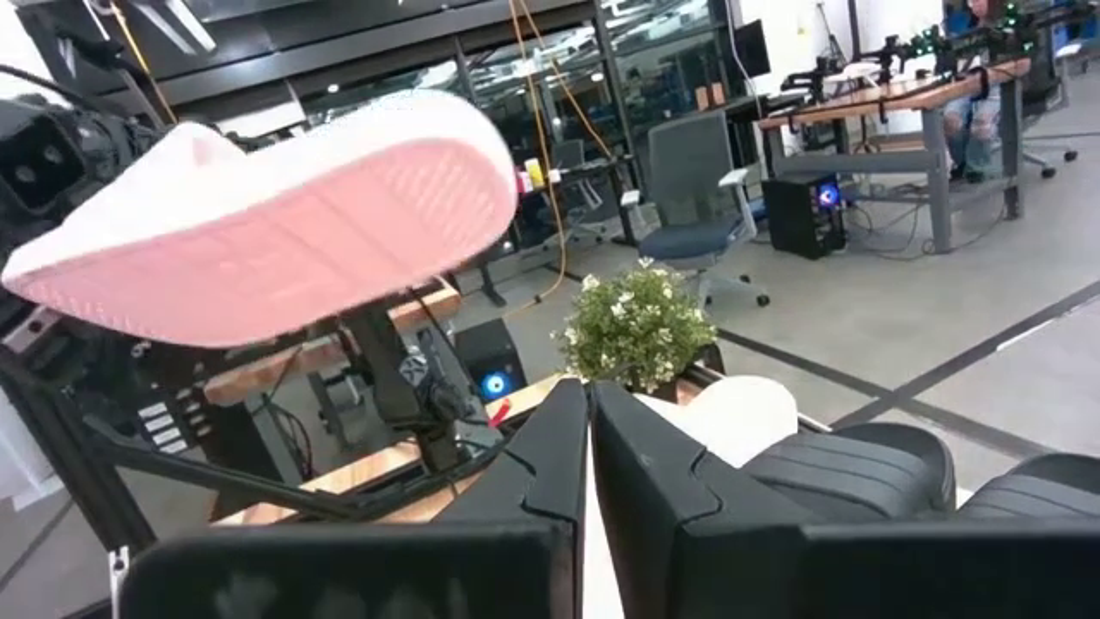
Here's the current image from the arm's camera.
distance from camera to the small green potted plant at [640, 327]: 63.4 centimeters.
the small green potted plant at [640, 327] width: 17.1 centimeters.
